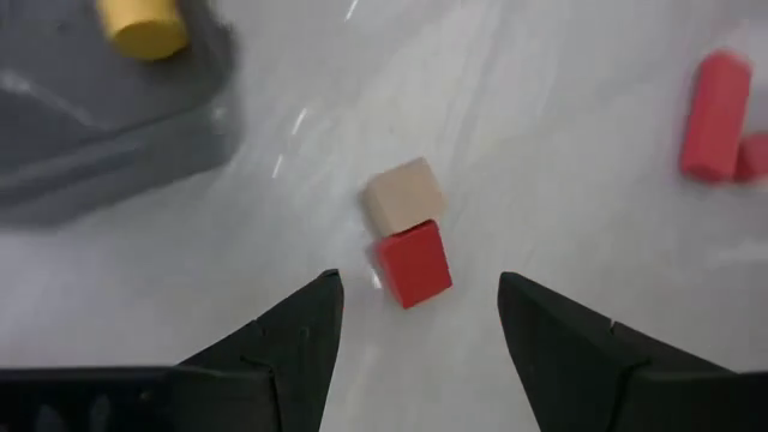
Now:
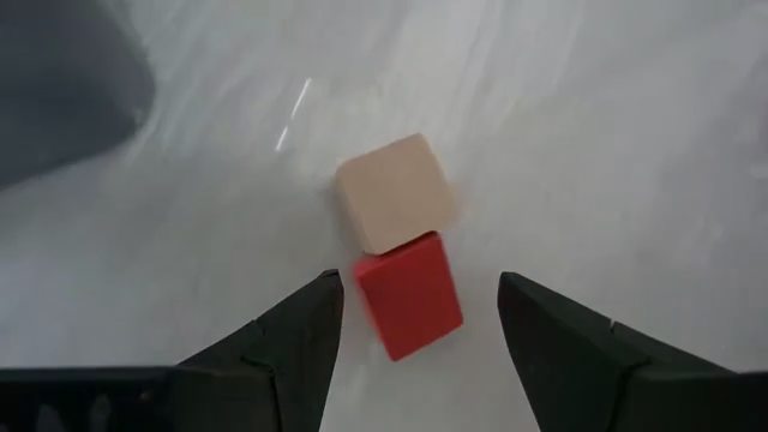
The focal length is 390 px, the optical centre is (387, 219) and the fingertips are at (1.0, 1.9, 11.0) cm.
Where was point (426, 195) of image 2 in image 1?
[426, 196]
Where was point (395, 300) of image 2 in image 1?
[405, 265]
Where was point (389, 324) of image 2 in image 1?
[402, 282]
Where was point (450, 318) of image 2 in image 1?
[443, 280]
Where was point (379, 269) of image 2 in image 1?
[394, 245]
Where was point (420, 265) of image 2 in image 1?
[422, 243]
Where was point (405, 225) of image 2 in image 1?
[411, 214]
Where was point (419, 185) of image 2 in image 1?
[422, 190]
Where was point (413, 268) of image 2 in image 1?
[417, 244]
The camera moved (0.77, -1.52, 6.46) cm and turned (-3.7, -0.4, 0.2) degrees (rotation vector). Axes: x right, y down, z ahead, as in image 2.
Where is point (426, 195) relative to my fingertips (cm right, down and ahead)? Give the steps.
Match in image 1: (426, 196)
Lens distortion: small
With the camera's turn undone = (426, 196) rotated by (3.7, 0.4, -0.2) degrees = (429, 170)
Disparity in y = 170 - 195 = -25 px
Pixels from centre = 170 - 219 = -49 px
Depth = (focal length · move down - pixels from centre · move ahead) / disparity = (390 · (-1.52) - (-49) · 6.46) / (-25) = (-592.8 - (-316.54)) / (-25) = -276.26 / (-25) = 11.1 cm
Right of the camera = (x - centre x) · depth / focal length = (426 - 387) · 11.1 / 390 = 1.1 cm
Down from the camera = (y - centre y) · depth / focal length = (195 - 219) · 11.1 / 390 = -0.7 cm
Offset = (right, down, depth) - fingertips = (1.1, -0.7, 11.1) - (1.0, 1.9, 11.0) = (0.1, -2.6, 0.1) cm
Would the fingertips close on that exact spot? no
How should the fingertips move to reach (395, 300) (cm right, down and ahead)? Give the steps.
Match in image 1: (405, 265)
Lens distortion: small
With the camera's turn undone = (405, 265) rotated by (3.7, 0.4, -0.2) degrees = (408, 240)
Disparity in y = 240 - 300 = -60 px
Pixels from centre = 240 - 219 = 21 px
Depth = (focal length · move down - pixels from centre · move ahead) / disparity = (390 · (-1.52) - 21 · 6.46) / (-60) = (-592.8 - 135.66) / (-60) = -728.46 / (-60) = 12.1 cm
Right of the camera = (x - centre x) · depth / focal length = (395 - 387) · 12.1 / 390 = 0.2 cm
Down from the camera = (y - centre y) · depth / focal length = (300 - 219) · 12.1 / 390 = 2.5 cm
Offset = (right, down, depth) - fingertips = (0.2, 2.5, 12.1) - (1.0, 1.9, 11.0) = (-0.8, 0.6, 1.1) cm
Would the fingertips close on that exact spot? maybe
